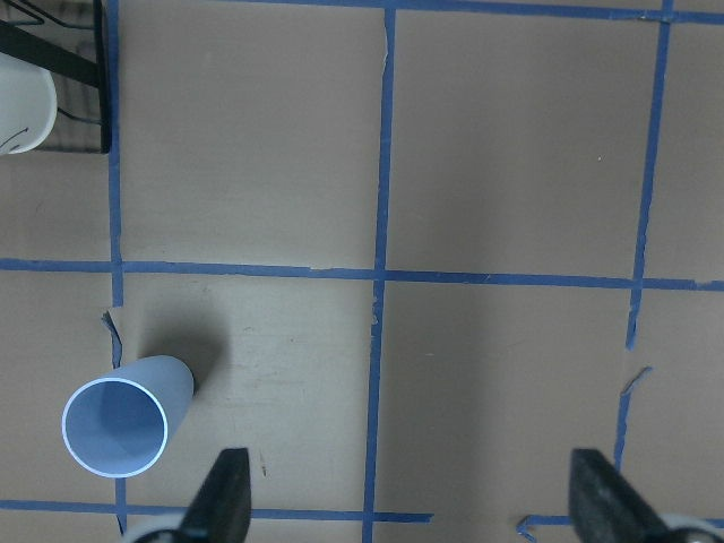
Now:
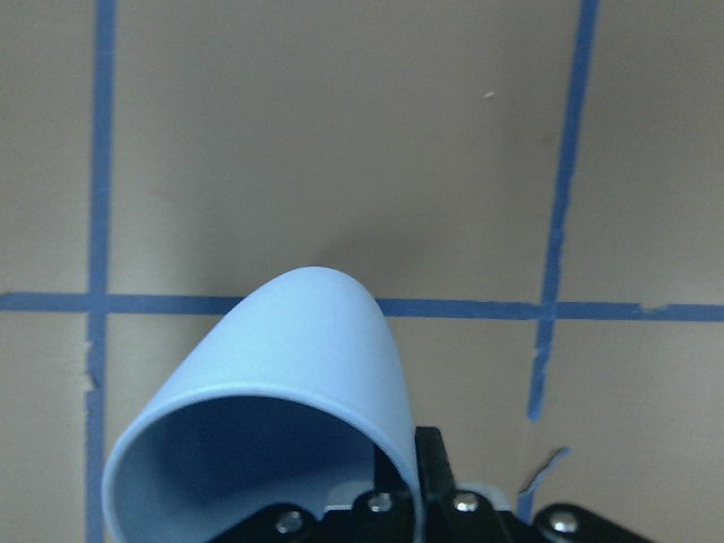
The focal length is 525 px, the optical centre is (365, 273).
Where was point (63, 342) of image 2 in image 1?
[361, 297]
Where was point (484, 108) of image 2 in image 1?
[601, 165]
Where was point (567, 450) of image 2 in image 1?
[651, 368]
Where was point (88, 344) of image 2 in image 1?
[374, 298]
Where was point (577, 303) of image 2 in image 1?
[655, 279]
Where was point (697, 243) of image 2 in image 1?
out of view
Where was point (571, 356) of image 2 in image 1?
[652, 311]
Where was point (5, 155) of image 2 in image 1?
[337, 194]
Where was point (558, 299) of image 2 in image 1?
[644, 276]
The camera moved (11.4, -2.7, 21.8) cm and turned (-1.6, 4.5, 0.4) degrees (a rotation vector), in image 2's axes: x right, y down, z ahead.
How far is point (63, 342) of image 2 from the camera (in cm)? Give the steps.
Same point in image 1: (361, 297)
Lens distortion: small
Corrected for the turn = (361, 297) rotated by (1.6, -4.5, -0.4) degrees = (320, 283)
Parallax in x = 320 - 63 = 257 px
Pixels from centre = 320 - 365 = -45 px
Depth = (focal length * move right - pixels from centre * move ahead) / parallax = (525 * 11.4 - (-45) * 21.8) / 257 = (5985 - (-981)) / 257 = 6966 / 257 = 27.1 cm
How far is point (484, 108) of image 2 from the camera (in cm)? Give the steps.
Same point in image 1: (601, 165)
Lens distortion: small
Corrected for the turn = (601, 165) rotated by (1.6, -4.5, -0.4) degrees = (554, 152)
Parallax in x = 554 - 484 = 70 px
Pixels from centre = 554 - 365 = 189 px
Depth = (focal length * move right - pixels from centre * move ahead) / parallax = (525 * 11.4 - 189 * 21.8) / 70 = (5985 - 4120.2) / 70 = 1864.8 / 70 = 26.6 cm
